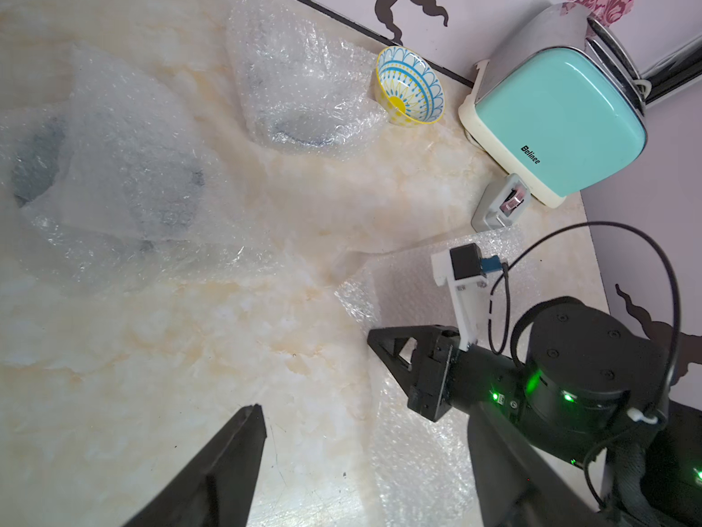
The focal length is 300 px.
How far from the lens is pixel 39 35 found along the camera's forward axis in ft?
0.97

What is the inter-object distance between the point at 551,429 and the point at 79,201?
13.32 inches

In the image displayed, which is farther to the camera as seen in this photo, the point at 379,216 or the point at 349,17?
the point at 349,17

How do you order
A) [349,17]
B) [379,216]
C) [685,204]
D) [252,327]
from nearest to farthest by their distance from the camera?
[252,327]
[379,216]
[349,17]
[685,204]

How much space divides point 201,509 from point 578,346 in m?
0.21

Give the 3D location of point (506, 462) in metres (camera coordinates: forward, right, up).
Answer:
(0.074, 0.038, -0.046)

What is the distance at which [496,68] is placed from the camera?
50.9 centimetres

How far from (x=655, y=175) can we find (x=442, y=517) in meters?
0.73

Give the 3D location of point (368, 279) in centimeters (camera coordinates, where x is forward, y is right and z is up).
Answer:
(38.1, 2.3, -1.8)

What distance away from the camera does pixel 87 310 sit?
10.27 inches

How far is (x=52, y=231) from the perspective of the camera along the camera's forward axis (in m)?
0.18

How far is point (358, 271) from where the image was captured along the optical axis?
0.38 metres

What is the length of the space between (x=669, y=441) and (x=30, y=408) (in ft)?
1.45

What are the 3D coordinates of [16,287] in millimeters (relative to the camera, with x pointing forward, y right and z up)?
(246, -260, -17)

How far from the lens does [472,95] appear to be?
52.3cm

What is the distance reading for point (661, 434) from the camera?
0.631ft

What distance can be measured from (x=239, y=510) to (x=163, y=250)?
189 mm

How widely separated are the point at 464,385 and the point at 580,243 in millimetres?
538

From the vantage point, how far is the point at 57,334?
25.0cm

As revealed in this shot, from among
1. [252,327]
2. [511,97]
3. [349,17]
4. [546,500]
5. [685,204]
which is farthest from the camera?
[685,204]

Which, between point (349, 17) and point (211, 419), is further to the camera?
point (349, 17)

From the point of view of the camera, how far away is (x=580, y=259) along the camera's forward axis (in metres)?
0.60

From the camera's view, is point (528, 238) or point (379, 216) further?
point (528, 238)
